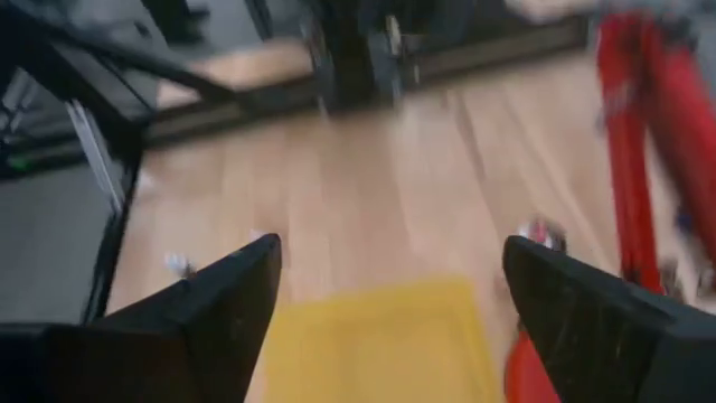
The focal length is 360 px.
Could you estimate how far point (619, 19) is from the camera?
0.204m

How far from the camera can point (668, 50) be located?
187mm

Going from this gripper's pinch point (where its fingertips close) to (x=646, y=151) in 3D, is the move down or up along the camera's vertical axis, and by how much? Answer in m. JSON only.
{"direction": "up", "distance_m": 0.048}

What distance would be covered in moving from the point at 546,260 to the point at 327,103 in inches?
18.99

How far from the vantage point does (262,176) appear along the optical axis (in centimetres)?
51.2

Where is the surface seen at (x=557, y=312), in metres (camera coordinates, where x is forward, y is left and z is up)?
(0.083, -0.046, -0.025)

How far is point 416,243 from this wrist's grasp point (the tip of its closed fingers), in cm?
31.6

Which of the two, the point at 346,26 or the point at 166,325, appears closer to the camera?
the point at 166,325

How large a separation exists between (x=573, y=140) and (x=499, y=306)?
0.241m

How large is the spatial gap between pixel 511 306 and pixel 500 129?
235 mm

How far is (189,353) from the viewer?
0.062 m

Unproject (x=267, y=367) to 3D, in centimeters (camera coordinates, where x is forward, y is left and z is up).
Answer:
(37.4, 9.5, -17.1)

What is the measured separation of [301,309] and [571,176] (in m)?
0.352

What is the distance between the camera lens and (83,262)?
0.488m

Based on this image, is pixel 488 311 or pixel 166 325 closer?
pixel 166 325

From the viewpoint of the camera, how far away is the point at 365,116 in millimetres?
536

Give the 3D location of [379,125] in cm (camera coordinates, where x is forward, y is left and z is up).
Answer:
(52.2, -2.9, 11.1)

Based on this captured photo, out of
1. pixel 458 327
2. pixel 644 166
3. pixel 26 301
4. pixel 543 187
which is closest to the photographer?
pixel 644 166

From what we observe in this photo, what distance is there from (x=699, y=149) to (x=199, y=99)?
24.41 inches

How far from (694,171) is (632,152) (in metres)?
0.036

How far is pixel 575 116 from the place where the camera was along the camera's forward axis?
474 mm

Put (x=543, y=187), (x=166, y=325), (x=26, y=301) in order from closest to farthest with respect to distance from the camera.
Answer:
(x=166, y=325) < (x=543, y=187) < (x=26, y=301)

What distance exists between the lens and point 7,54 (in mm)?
415

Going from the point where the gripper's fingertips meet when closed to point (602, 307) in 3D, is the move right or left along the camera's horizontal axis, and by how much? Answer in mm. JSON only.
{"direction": "right", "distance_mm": 37}

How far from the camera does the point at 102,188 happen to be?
20.76 inches

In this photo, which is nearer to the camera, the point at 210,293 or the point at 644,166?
the point at 210,293

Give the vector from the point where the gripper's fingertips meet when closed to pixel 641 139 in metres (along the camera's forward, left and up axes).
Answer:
(0.097, -0.152, 0.055)
